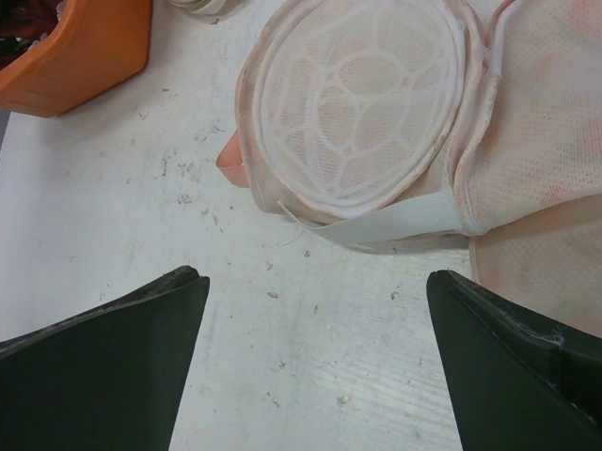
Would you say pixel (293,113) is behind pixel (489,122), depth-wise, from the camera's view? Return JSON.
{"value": true}
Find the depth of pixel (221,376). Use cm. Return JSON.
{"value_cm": 34.5}
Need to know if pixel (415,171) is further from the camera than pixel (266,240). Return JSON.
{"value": false}
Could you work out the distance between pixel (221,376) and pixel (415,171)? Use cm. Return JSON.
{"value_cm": 23.5}
